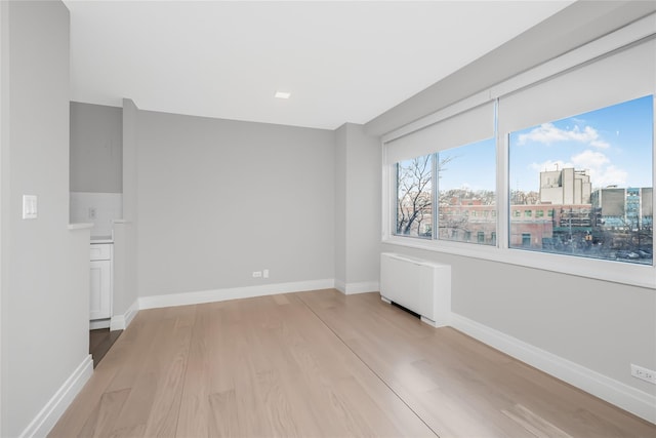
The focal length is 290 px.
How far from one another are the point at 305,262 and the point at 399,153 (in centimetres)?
225

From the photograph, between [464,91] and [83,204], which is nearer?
[464,91]

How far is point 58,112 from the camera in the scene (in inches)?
73.1

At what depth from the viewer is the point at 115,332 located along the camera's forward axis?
122 inches

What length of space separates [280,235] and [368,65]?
2.75m

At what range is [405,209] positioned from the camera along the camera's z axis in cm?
441

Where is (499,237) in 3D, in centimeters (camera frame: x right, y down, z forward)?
(169, 18, 281)

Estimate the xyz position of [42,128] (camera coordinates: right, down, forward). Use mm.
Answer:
(-1673, -529, 1675)

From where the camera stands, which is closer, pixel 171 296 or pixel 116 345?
pixel 116 345

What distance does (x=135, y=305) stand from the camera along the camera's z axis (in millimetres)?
3672

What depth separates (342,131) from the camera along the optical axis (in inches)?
180

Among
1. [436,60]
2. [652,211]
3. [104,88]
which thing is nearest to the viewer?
[652,211]

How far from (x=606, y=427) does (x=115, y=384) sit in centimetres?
327

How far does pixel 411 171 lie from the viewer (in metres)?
4.29

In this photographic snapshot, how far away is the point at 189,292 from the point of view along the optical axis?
4.02 m

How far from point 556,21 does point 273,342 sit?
11.4ft

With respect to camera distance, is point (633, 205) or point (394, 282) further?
point (394, 282)

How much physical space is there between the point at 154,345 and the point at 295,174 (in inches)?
115

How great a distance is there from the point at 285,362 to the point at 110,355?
1.60 metres

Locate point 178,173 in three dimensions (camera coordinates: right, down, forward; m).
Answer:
(-2.08, -0.63, 3.98)

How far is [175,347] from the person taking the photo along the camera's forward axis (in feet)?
9.02

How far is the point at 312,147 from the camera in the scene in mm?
4707

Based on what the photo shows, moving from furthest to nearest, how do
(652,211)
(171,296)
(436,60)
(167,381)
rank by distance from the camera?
(171,296)
(436,60)
(167,381)
(652,211)
